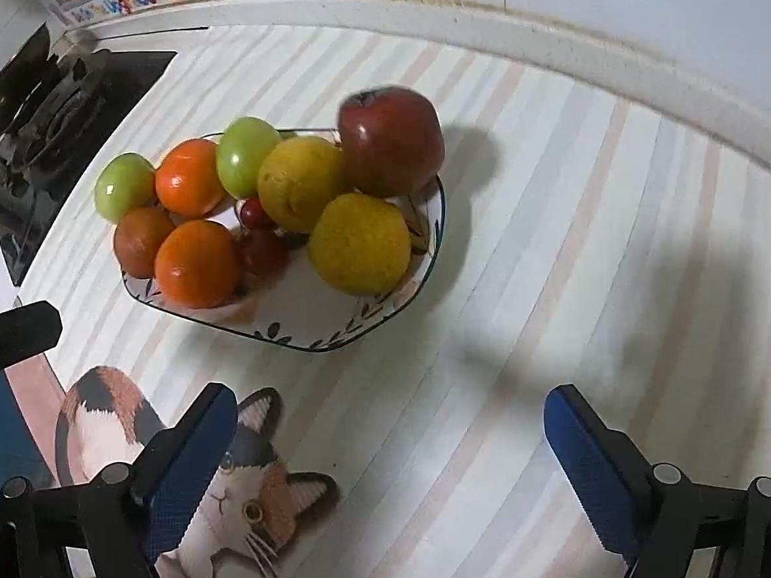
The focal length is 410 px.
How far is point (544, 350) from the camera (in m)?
0.223
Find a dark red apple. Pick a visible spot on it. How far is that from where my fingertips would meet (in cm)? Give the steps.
Where the fingertips would meet: at (392, 388), depth: about 12.9 cm
Dark red apple: at (390, 130), depth: about 20.1 cm
Ahead = object depth - fingertip depth = 20.1 - 12.9 = 7.2 cm
Right of the fingertips: about 0.0 cm
Down from the fingertips: about -11.2 cm
Straight-line distance = sqrt(ahead^2 + right^2 + down^2) = sqrt(7.2^2 + 0.0^2 + (-11.2)^2) = 13.3 cm
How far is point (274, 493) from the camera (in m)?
0.226
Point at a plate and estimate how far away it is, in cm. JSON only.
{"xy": [291, 311], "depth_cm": 25.9}
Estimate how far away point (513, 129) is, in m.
0.285
